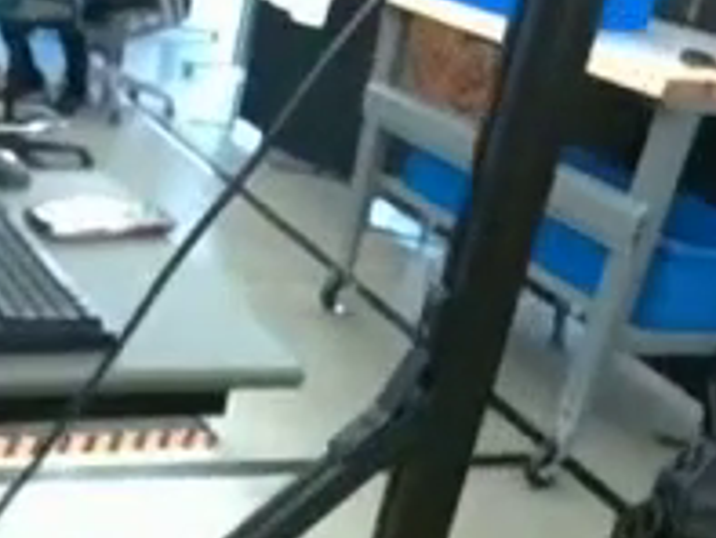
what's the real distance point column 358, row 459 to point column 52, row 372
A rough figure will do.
41 centimeters
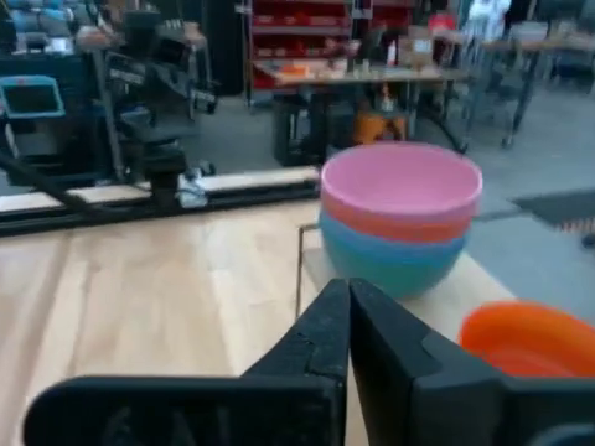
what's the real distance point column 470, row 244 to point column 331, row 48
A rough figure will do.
200 centimeters
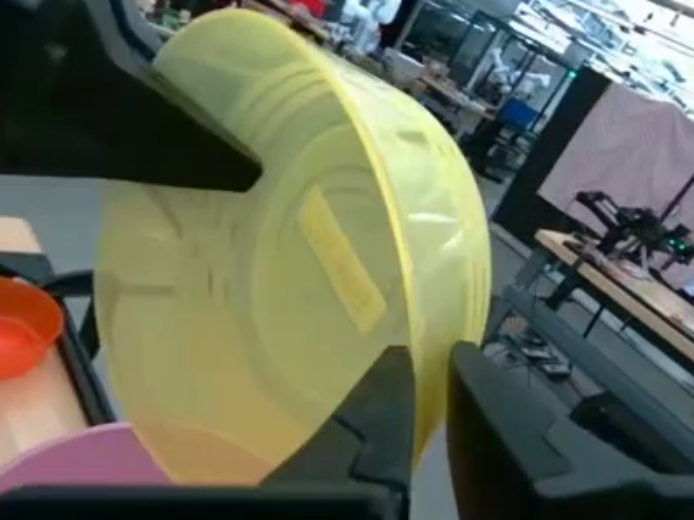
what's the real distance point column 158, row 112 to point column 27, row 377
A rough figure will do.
52 centimeters
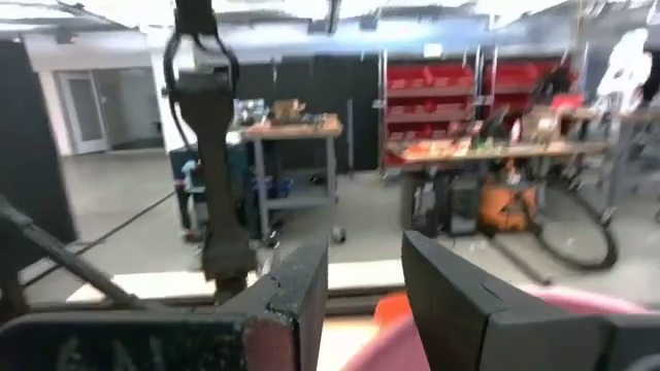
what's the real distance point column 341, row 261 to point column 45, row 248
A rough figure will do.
203 centimeters
